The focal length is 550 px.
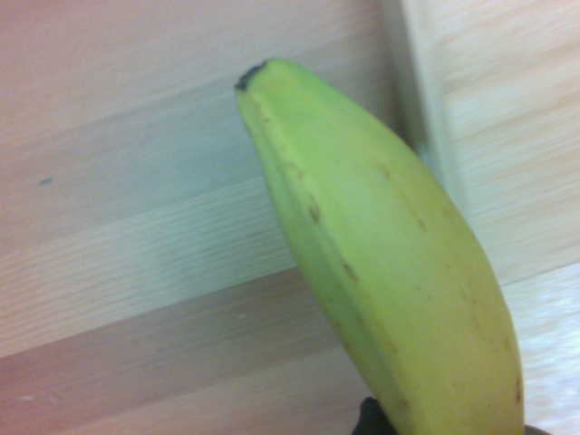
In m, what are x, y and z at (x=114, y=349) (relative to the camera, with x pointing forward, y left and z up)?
(0.238, 0.076, -0.059)

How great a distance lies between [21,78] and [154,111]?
5.4 centimetres

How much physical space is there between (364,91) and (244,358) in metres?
0.124

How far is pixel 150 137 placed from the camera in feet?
0.735

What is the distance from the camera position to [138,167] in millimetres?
226

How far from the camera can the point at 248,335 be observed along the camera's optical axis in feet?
0.783

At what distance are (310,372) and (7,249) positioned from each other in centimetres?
13.8

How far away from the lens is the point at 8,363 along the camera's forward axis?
0.785 feet

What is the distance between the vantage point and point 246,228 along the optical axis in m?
0.229

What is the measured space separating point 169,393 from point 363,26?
0.175 meters

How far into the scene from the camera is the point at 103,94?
221mm

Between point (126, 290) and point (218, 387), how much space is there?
0.192 ft

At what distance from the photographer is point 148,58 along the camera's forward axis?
219mm

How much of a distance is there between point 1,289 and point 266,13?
15.8cm

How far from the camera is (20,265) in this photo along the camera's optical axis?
0.759 feet

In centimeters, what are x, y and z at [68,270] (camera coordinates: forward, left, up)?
(23.1, 9.3, -2.4)

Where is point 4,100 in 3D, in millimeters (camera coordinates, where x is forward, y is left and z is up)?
(221, 115, 45)

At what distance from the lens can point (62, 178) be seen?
0.743 feet
